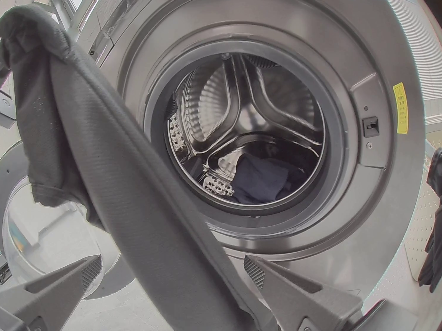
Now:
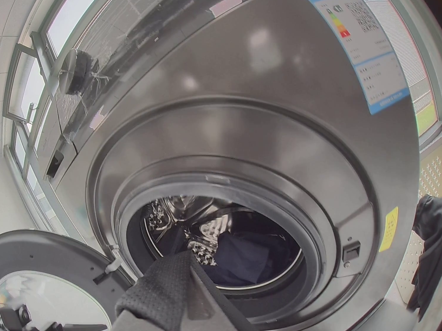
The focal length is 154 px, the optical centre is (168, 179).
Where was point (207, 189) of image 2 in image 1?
[230, 47]
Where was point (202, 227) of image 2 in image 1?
[220, 159]
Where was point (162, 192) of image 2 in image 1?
[192, 56]
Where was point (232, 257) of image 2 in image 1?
[249, 178]
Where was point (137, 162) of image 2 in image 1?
[170, 39]
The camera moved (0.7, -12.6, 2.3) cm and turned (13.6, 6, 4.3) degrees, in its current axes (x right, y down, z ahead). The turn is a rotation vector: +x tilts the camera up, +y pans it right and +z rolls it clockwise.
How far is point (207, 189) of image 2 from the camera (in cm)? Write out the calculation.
Match in image 1: (230, 47)
Lens distortion: too large to triangulate
Depth ≈ 14.3 cm
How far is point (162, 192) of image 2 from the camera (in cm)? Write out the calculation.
Match in image 1: (192, 56)
Lens distortion: too large to triangulate
Depth ≈ 17.0 cm
